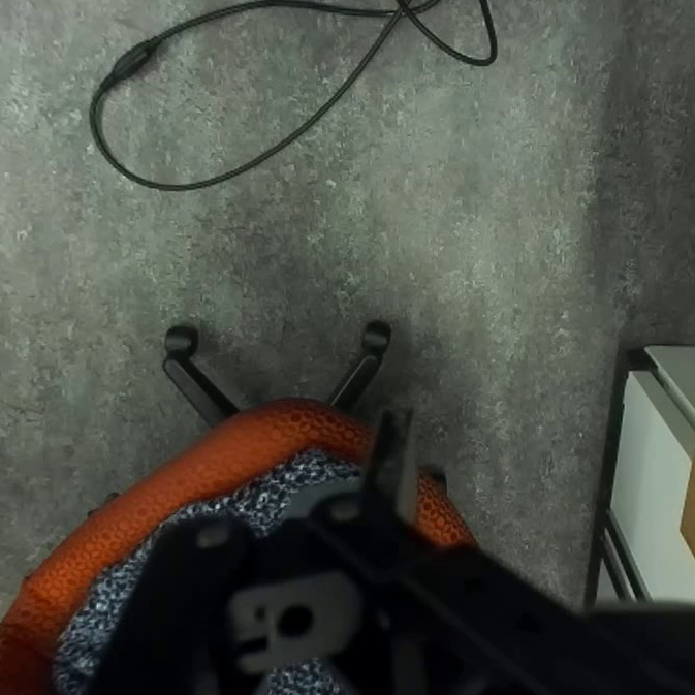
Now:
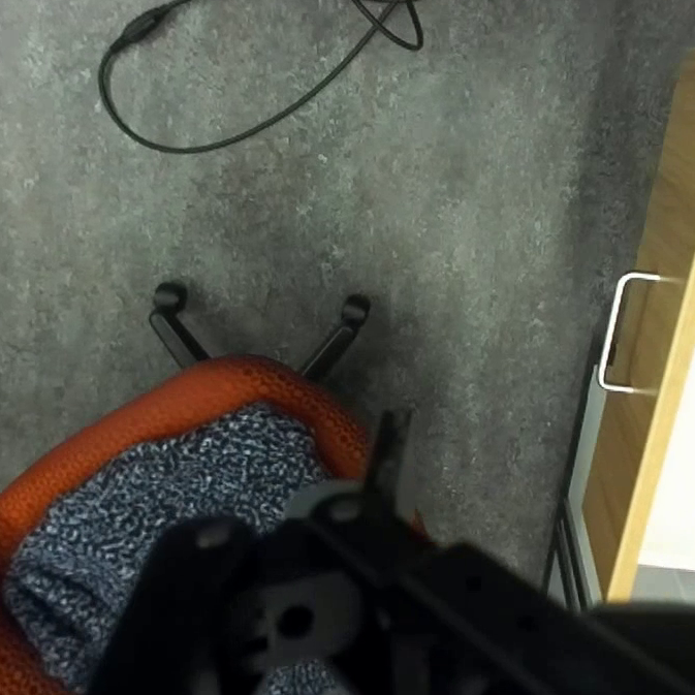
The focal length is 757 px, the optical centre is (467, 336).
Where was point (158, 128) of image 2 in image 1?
[156, 166]
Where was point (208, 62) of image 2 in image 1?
[204, 93]
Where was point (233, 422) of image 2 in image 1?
[289, 473]
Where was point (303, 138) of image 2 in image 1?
[309, 164]
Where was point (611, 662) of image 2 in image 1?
on the gripper
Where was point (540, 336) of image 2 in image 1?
[566, 346]
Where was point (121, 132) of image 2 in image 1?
[117, 173]
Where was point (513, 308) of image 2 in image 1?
[536, 319]
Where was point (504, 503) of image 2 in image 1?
[538, 518]
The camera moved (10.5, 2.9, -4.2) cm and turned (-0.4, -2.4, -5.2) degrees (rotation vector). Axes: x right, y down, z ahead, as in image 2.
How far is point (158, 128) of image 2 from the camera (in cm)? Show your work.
Match in image 1: (156, 166)
Lens distortion: small
Corrected for the turn = (156, 166) rotated by (0.4, 2.4, 5.2) degrees = (208, 137)
Parallax in x = 208 - 158 = 50 px
Pixels from centre = 208 - 467 = -259 px
Depth = (focal length * move right - pixels from centre * move ahead) / parallax = (757 * 10.5 - (-259) * (-4.2)) / 50 = (7948.5 - 1087.8) / 50 = 6860.7 / 50 = 137.2 cm
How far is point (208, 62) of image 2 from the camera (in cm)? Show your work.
Match in image 1: (204, 93)
Lens distortion: small
Corrected for the turn = (204, 93) rotated by (0.4, 2.4, 5.2) degrees = (261, 69)
Parallax in x = 261 - 208 = 53 px
Pixels from centre = 261 - 467 = -206 px
Depth = (focal length * move right - pixels from centre * move ahead) / parallax = (757 * 10.5 - (-206) * (-4.2)) / 53 = (7948.5 - 865.2) / 53 = 7083.3 / 53 = 133.6 cm
